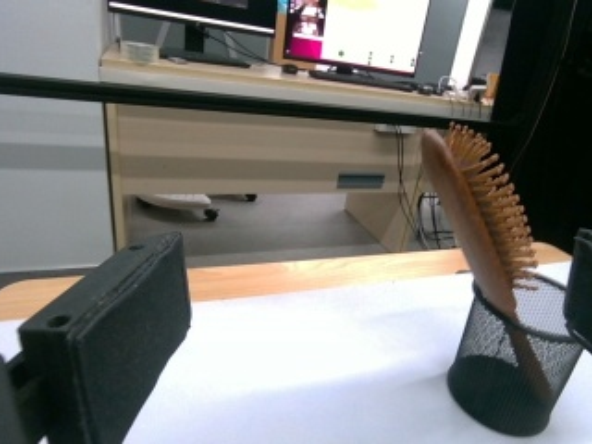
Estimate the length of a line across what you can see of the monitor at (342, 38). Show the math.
Physical span ~ 59.7 cm
Opposite edges: (285, 38), (420, 38)
Span in pixels = 420 - 285 = 135 px
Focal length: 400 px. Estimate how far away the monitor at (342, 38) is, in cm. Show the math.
Depth = focal length * physical span / span in pixels = 400 * 59.7 / 135 = 176.9 cm
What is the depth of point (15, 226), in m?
1.198
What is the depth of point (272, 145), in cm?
143.2
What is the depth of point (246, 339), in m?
0.351
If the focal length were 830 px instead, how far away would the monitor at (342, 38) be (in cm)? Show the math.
Depth = focal length * physical span / span in pixels = 830 * 59.7 / 135 = 367.0 cm
